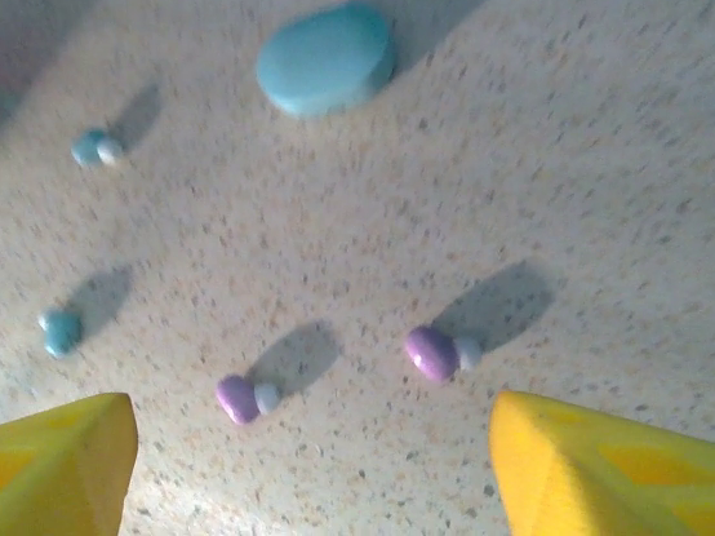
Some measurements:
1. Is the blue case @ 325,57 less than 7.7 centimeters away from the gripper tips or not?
Nope
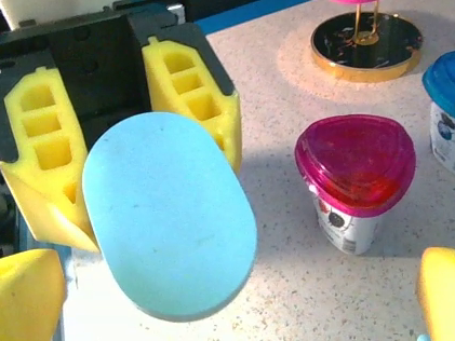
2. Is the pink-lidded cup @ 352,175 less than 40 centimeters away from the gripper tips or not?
Yep
